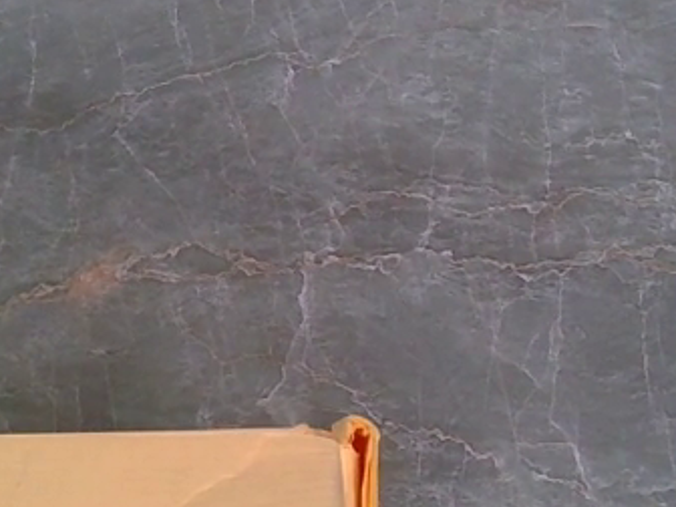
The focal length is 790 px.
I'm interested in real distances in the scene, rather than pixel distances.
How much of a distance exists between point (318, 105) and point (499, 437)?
0.109 meters

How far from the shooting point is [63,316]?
22.6 cm

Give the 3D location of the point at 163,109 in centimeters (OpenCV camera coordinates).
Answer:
(-5.2, -4.3, 24.1)

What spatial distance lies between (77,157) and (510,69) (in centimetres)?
13.0

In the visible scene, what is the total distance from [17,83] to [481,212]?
0.147m

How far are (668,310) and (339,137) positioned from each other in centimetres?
10.4

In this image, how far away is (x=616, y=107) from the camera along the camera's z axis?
0.228 metres

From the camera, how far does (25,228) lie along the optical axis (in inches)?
9.24

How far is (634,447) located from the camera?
20.2 cm

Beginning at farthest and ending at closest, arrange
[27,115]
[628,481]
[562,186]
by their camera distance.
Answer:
[27,115] > [562,186] > [628,481]

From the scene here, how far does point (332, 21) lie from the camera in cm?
24.3

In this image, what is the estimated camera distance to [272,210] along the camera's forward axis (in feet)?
0.752

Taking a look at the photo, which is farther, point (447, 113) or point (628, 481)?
point (447, 113)

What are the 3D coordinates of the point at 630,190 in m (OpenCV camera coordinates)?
(0.082, -0.017, 0.221)

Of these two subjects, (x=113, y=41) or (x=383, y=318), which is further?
(x=113, y=41)

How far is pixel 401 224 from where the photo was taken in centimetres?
22.4

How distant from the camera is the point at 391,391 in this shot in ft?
0.696

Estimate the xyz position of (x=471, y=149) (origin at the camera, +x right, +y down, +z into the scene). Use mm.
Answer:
(38, -29, 228)

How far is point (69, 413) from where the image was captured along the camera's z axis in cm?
21.9

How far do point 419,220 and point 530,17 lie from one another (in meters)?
0.070

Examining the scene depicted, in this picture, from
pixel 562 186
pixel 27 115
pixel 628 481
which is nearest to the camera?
pixel 628 481

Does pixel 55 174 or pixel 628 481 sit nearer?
pixel 628 481

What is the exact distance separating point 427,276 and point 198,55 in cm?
9.7
